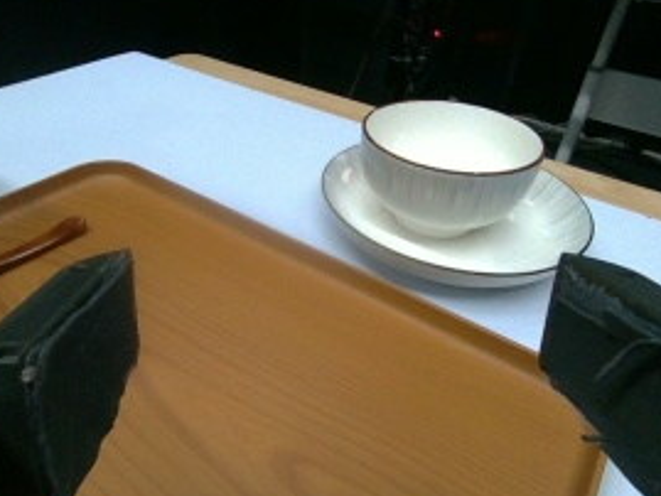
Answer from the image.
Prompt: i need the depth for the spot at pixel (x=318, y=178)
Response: ~44.0 cm

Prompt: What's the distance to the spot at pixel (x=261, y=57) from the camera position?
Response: ~177.0 cm

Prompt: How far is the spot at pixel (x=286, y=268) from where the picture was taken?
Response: ~33.1 cm

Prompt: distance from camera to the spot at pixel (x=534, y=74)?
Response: ~192.2 cm

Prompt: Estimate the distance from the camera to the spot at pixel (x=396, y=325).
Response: ~29.9 cm

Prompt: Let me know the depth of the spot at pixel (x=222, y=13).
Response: ~150.3 cm

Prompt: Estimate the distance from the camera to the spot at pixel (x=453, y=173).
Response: ~30.4 cm

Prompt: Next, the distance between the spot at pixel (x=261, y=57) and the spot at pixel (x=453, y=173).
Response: ~160.8 cm

